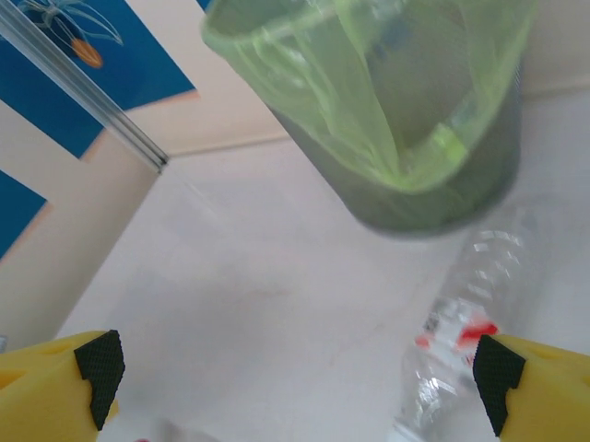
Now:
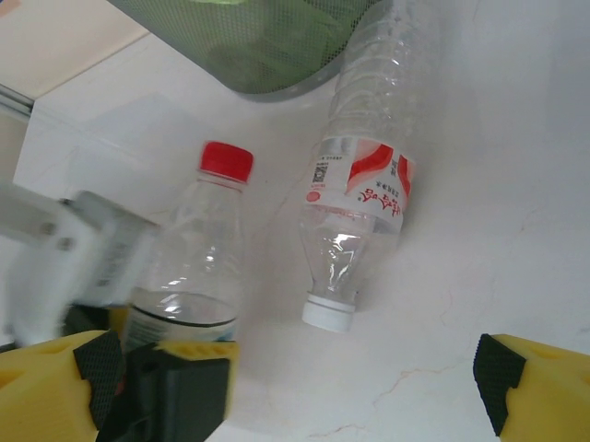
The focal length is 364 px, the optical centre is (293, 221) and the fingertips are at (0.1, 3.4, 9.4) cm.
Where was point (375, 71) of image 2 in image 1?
[495, 260]
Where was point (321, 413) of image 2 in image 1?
out of view
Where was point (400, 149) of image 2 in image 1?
[503, 328]
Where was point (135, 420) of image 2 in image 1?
out of view
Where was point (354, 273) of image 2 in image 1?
[439, 420]
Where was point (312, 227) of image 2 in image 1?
[414, 366]
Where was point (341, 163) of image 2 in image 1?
[453, 324]
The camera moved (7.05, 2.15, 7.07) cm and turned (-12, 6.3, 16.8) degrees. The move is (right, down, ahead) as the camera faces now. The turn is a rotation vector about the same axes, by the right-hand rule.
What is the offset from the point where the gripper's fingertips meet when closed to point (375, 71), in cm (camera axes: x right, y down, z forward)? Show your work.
Match in image 1: (495, 260)
Lens distortion: small
With the camera's turn undone = (495, 260) rotated by (12, -6.3, -16.8) degrees = (440, 132)
Shift in x = 440 - 375 = 65 px
Pixels from centre = 440 - 293 = 147 px
Depth = (focal length * move right - pixels from centre * move ahead) / shift = (364 * 7.05 - 147 * 7.07) / 65 = (2566.2 - 1039.29) / 65 = 1526.91 / 65 = 23.5 cm
Right of the camera: about 5.4 cm
Down from the camera: about -9.8 cm
Offset = (right, down, depth) - fingertips = (5.4, -9.8, 23.5) - (0.1, 3.4, 9.4) = (5.3, -13.2, 14.1) cm
If I closed now, would that point be between the fingertips? no
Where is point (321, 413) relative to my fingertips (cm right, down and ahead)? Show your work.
Match in image 1: out of view, so can't triangulate
Depth: about 25.2 cm
Right of the camera: about 2.0 cm
Down from the camera: about 13.5 cm
Offset = (right, down, depth) - fingertips = (2.0, 13.5, 25.2) - (0.1, 3.4, 9.4) = (1.9, 10.1, 15.8) cm
If I closed now, would that point be between the fingertips? no
